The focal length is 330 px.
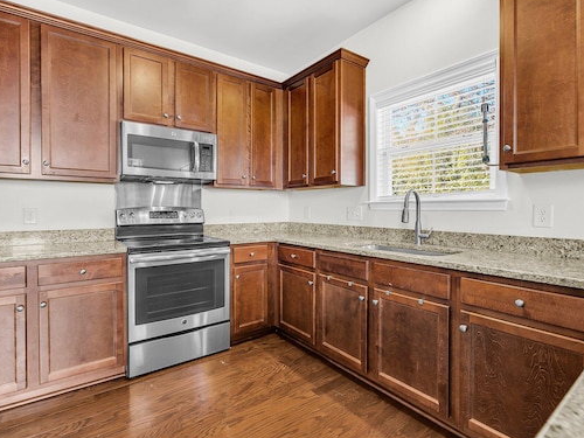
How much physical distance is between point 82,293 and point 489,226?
8.75 feet

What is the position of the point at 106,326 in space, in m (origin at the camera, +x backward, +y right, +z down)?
(-2.26, -1.27, 0.73)

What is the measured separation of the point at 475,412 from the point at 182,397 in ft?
5.45

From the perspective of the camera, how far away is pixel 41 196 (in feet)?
8.28

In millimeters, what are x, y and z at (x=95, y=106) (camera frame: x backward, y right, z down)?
(-2446, -1478, -842)

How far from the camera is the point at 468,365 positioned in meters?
1.68

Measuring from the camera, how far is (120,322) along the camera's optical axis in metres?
2.31

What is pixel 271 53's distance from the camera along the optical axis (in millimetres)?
3472

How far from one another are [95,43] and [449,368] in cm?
316

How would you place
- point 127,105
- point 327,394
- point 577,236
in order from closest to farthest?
point 577,236, point 327,394, point 127,105

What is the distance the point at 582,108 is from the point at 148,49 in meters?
2.85

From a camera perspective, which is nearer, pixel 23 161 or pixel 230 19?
pixel 23 161

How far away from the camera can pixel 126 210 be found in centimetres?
282

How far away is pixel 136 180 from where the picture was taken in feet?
9.16

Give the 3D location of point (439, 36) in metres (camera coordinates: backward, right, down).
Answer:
(-2.42, 1.07, -1.32)

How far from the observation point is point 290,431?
1.83m

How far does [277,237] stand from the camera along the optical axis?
311cm

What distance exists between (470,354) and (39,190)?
3075mm

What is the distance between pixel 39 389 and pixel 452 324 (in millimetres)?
2458

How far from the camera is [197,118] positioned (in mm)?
2951

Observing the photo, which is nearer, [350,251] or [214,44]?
[350,251]

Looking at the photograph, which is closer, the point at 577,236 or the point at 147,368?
the point at 577,236

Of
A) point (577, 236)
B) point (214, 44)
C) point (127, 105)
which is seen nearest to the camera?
point (577, 236)
